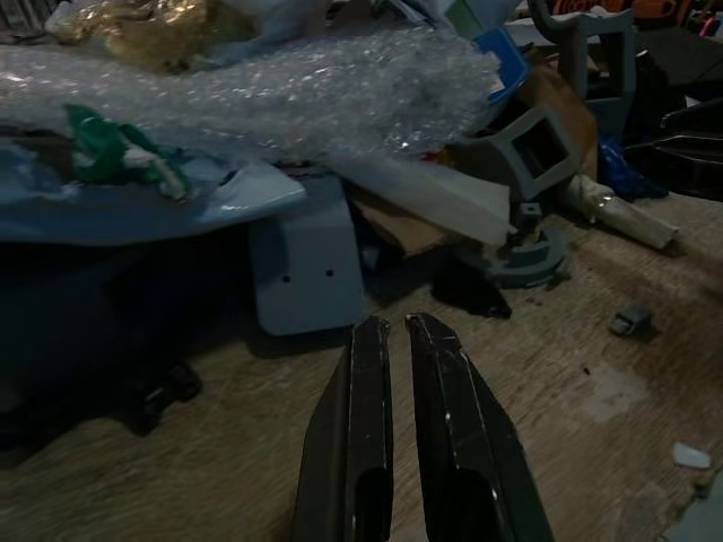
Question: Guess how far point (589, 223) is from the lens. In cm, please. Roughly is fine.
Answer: ~30 cm.

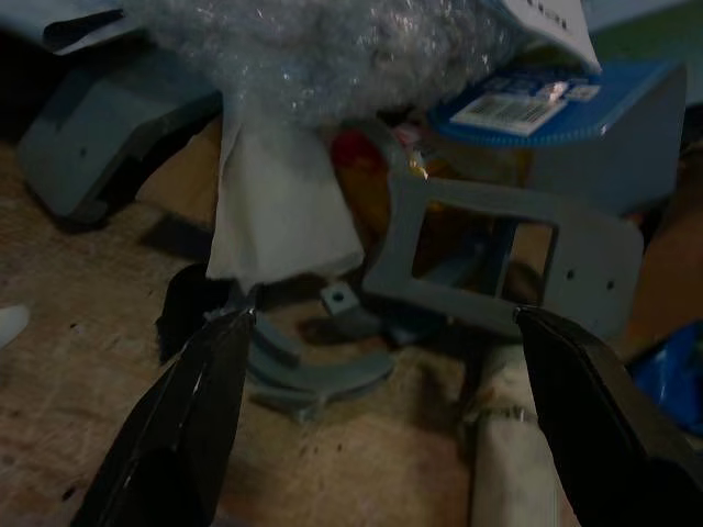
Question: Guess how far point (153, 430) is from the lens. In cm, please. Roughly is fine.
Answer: ~7 cm.

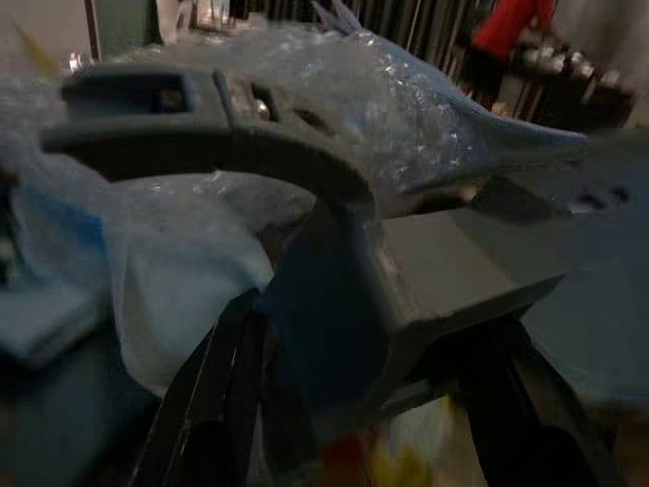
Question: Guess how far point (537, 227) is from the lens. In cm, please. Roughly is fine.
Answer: ~10 cm.

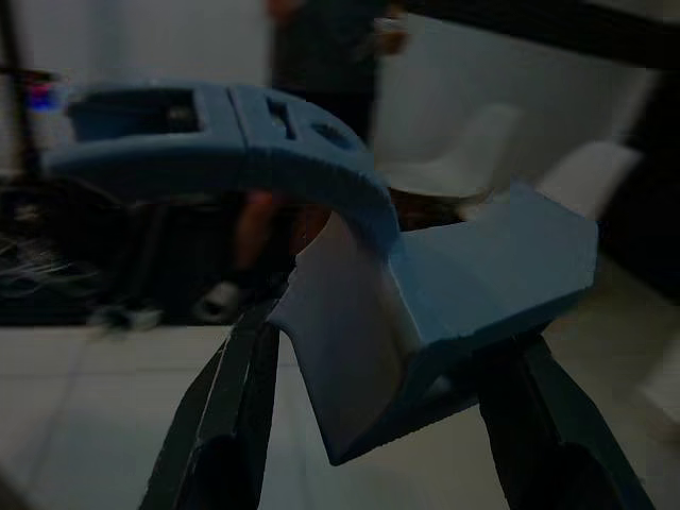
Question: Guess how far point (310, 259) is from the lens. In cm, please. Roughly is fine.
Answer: ~9 cm.

